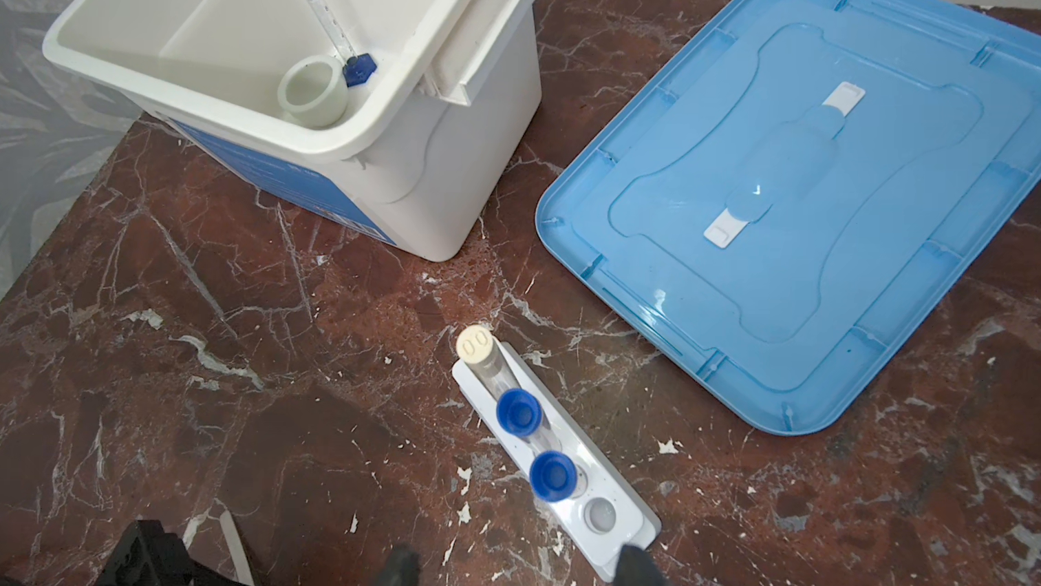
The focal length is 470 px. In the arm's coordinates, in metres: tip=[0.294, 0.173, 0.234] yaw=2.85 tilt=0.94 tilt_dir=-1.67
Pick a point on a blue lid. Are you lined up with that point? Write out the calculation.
Blue lid: at (810, 172)
Where the gripper would land if lowered vertically: (590, 550)
Offset right in the picture ≈ 0.176 m
Offset up in the picture ≈ 0.232 m
Picture right, in the arm's axes = (cos(yaw), sin(yaw)) = (cos(2.85), sin(2.85)) = (-0.958, 0.287)
Picture up, in the arm's axes = (-sin(yaw), cos(yaw)) = (-0.287, -0.958)
Move = offset right × picture right + offset up × picture up = 0.176 × (-0.958, 0.287) + 0.232 × (-0.287, -0.958) = (-0.235, -0.172) m
New position = tip + move = (0.294, 0.173) + (-0.235, -0.172) = (0.059, 0.001) m
Length of the move = √((-0.235)² + (-0.172)²) = 0.291 m
Lined up (within 0.02 m)? 0.291 ≥ 0.02, so no
